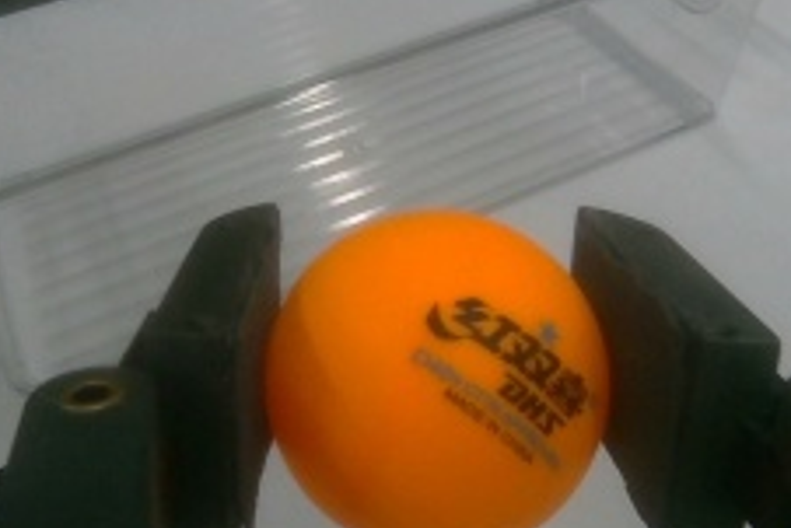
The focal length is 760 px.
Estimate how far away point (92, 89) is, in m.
0.261
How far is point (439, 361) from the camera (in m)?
0.067
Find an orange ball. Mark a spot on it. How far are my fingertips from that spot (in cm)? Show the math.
Where the fingertips would meet: at (415, 271), depth ≈ 11.2 cm
Orange ball: at (435, 361), depth ≈ 6.7 cm
Forward = object depth − fingertip depth = 6.7 − 11.2 = -4.5 cm
Right of the fingertips ≈ -0.2 cm
Down from the fingertips ≈ 0.5 cm
Distance = √(forward² + right² + down²) = √((-4.5)² + (-0.2)² + 0.5²) = 4.5 cm
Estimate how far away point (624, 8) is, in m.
0.210
